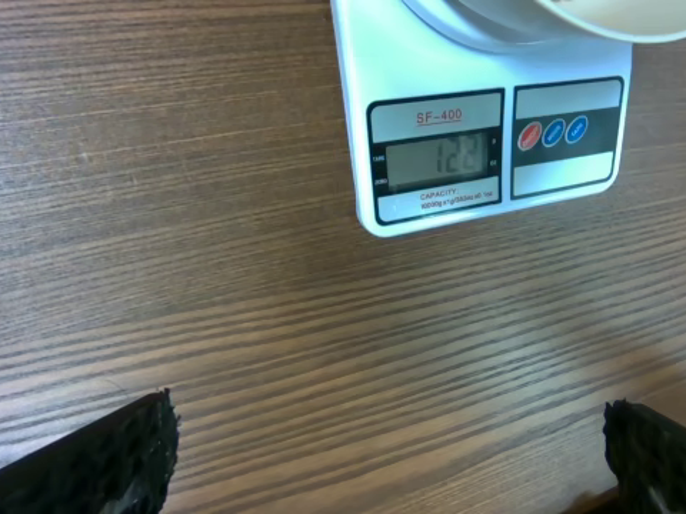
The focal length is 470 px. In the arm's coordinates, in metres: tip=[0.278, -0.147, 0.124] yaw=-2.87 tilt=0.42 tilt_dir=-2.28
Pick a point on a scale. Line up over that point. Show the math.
Scale: at (485, 102)
Where the gripper would land: (298, 265)
Offset right in the image ~ 0.085 m
Offset up in the image ~ 0.076 m
Image right, in the arm's axes = (cos(yaw), sin(yaw)) = (cos(-2.87), sin(-2.87)) = (-0.963, -0.268)
Image up, in the arm's axes = (-sin(yaw), cos(yaw)) = (0.268, -0.963)
Move = offset right * image right + offset up * image up = 0.085 * (-0.963, -0.268) + 0.076 * (0.268, -0.963) = (-0.061, -0.096) m
Target = tip + move = (0.278, -0.147) + (-0.061, -0.096) = (0.217, -0.243) m
Length of the move = sqrt((-0.061)**2 + (-0.096)**2) = 0.114 m
Lined up before moving (within 0.02 m)? 0.114 >= 0.02, so no
